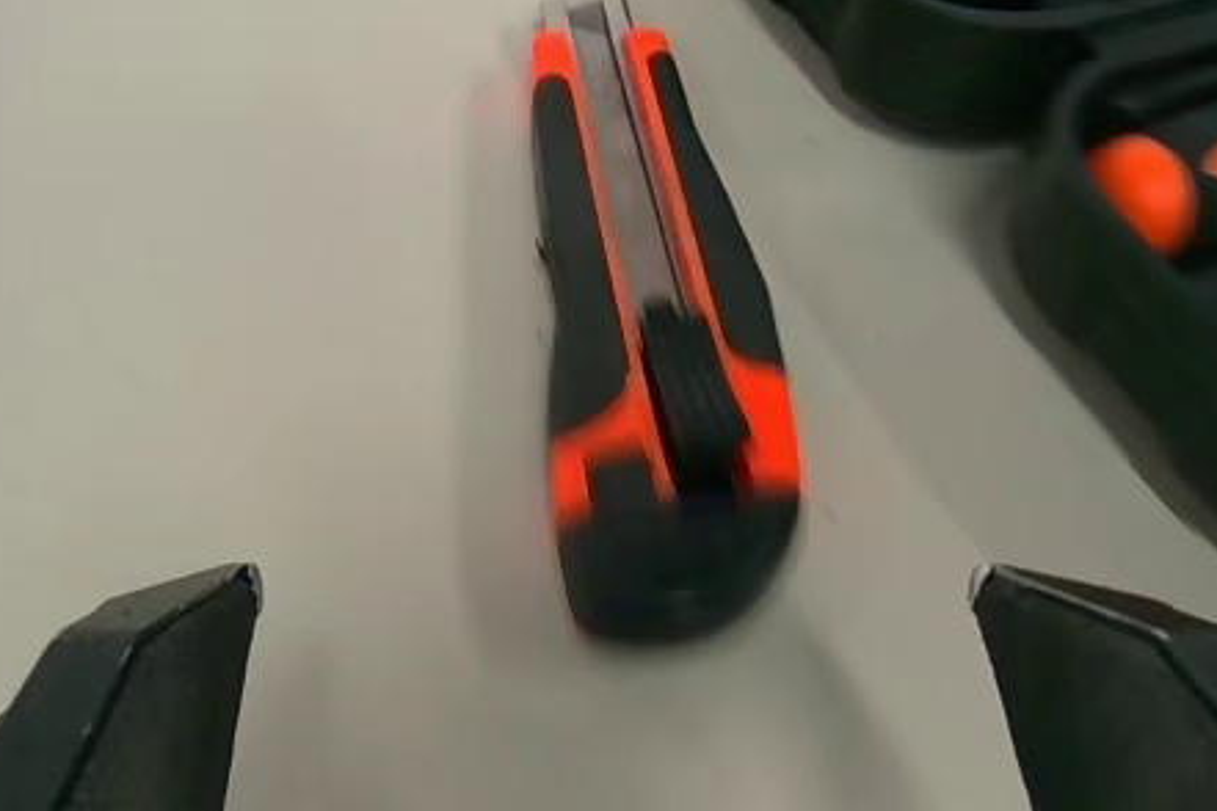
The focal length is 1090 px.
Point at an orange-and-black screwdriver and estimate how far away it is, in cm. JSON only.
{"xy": [677, 464], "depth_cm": 15.7}
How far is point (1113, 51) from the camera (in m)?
0.191
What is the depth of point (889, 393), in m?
0.178
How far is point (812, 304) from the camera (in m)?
0.188
